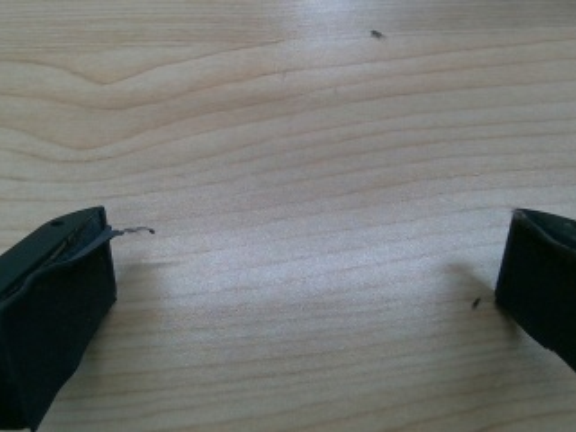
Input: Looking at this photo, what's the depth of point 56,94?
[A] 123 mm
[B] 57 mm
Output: [A] 123 mm
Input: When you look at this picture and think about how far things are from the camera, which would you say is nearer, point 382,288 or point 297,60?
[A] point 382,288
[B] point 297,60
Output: [A] point 382,288
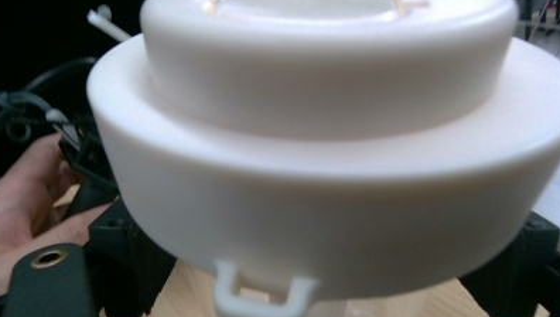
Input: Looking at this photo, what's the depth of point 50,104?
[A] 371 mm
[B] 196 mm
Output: [B] 196 mm
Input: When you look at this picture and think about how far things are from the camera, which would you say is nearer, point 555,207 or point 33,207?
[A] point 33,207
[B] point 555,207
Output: [A] point 33,207
